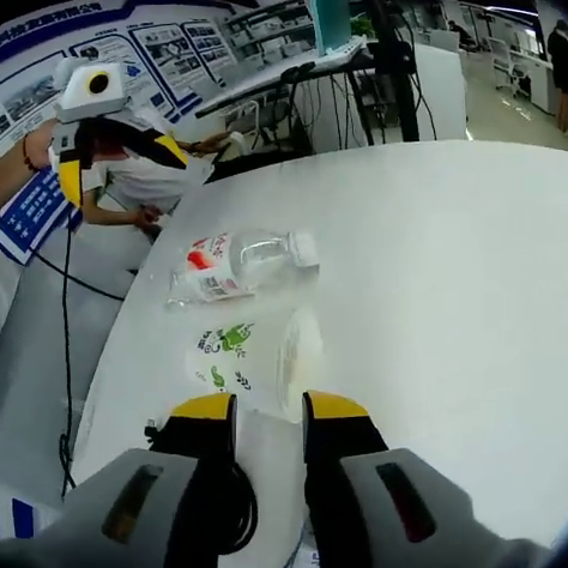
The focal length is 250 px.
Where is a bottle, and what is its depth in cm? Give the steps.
Location: (228, 264)
Endpoints: (235, 232), (245, 295)
Apparent size = sqrt((245 - 235)^2 + (295 - 232)^2) = 64 px
Physical size ≈ 5.6 cm
Depth = focal length * physical size / apparent size = 250 * 5.6 / 64 = 21.9 cm
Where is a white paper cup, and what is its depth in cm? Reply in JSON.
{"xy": [265, 360], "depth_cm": 12.9}
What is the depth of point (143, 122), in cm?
22.2
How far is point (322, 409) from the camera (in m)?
0.089
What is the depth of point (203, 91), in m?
2.296
